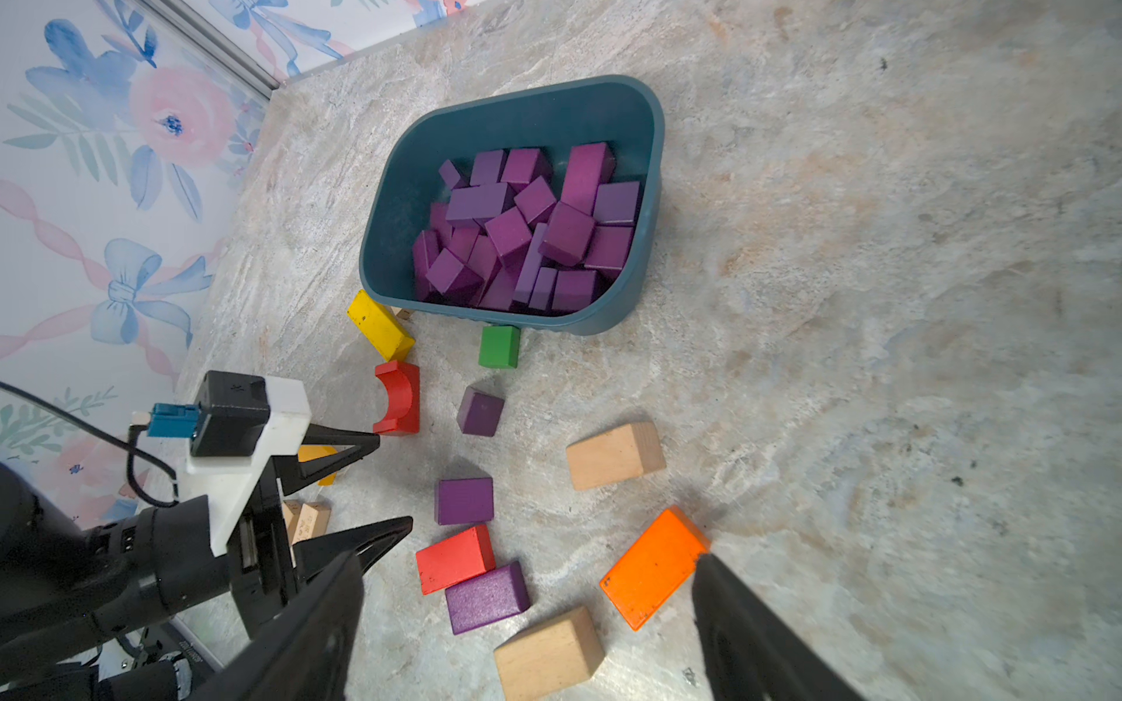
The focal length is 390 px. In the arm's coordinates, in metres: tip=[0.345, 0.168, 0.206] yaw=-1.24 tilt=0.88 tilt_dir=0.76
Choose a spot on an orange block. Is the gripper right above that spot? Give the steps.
Orange block: at (656, 563)
Where the gripper would land: (659, 523)
Offset right in the picture: about -0.004 m
Offset up in the picture: about -0.021 m
Picture right, in the arm's axes = (cos(yaw), sin(yaw)) = (cos(-1.24), sin(-1.24)) = (0.325, -0.946)
Picture up, in the arm's axes = (-sin(yaw), cos(yaw)) = (0.946, 0.325)
Move = offset right * picture right + offset up * picture up = -0.004 * (0.325, -0.946) + (-0.021) * (0.946, 0.325) = (-0.021, -0.003) m
Target = tip + move = (0.345, 0.168) + (-0.021, -0.003) = (0.324, 0.165) m
Length of the move = sqrt((-0.021)^2 + (-0.003)^2) = 0.021 m
Lined up (within 0.02 m)? 0.021 >= 0.02, so no
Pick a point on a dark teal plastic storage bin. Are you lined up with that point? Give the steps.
Dark teal plastic storage bin: at (605, 108)
Where the gripper would land: (659, 523)
Offset right in the picture: about -0.006 m
Offset up in the picture: about 0.251 m
Picture right, in the arm's axes = (cos(yaw), sin(yaw)) = (cos(-1.24), sin(-1.24)) = (0.325, -0.946)
Picture up, in the arm's axes = (-sin(yaw), cos(yaw)) = (0.946, 0.325)
Move = offset right * picture right + offset up * picture up = -0.006 * (0.325, -0.946) + 0.251 * (0.946, 0.325) = (0.235, 0.087) m
Target = tip + move = (0.345, 0.168) + (0.235, 0.087) = (0.580, 0.255) m
Length of the move = sqrt(0.235^2 + 0.087^2) = 0.251 m
Lined up (within 0.02 m)? 0.251 >= 0.02, so no
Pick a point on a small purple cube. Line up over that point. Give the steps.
Small purple cube: at (485, 600)
Where the gripper would land: (659, 523)
Offset right in the picture: about -0.130 m
Offset up in the picture: about -0.055 m
Picture right, in the arm's axes = (cos(yaw), sin(yaw)) = (cos(-1.24), sin(-1.24)) = (0.325, -0.946)
Picture up, in the arm's axes = (-sin(yaw), cos(yaw)) = (0.946, 0.325)
Move = offset right * picture right + offset up * picture up = -0.130 * (0.325, -0.946) + (-0.055) * (0.946, 0.325) = (-0.094, 0.105) m
Target = tip + move = (0.345, 0.168) + (-0.094, 0.105) = (0.251, 0.273) m
Length of the move = sqrt((-0.094)^2 + 0.105^2) = 0.141 m
Lined up before moving (within 0.02 m)? 0.141 >= 0.02, so no
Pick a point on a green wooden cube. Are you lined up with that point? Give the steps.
Green wooden cube: at (500, 337)
Where the gripper would land: (659, 523)
Offset right in the picture: about -0.120 m
Offset up in the picture: about 0.129 m
Picture right, in the arm's axes = (cos(yaw), sin(yaw)) = (cos(-1.24), sin(-1.24)) = (0.325, -0.946)
Picture up, in the arm's axes = (-sin(yaw), cos(yaw)) = (0.946, 0.325)
Move = offset right * picture right + offset up * picture up = -0.120 * (0.325, -0.946) + 0.129 * (0.946, 0.325) = (0.083, 0.155) m
Target = tip + move = (0.345, 0.168) + (0.083, 0.155) = (0.428, 0.323) m
Length of the move = sqrt(0.083^2 + 0.155^2) = 0.176 m
Lined up (within 0.02 m)? 0.176 >= 0.02, so no
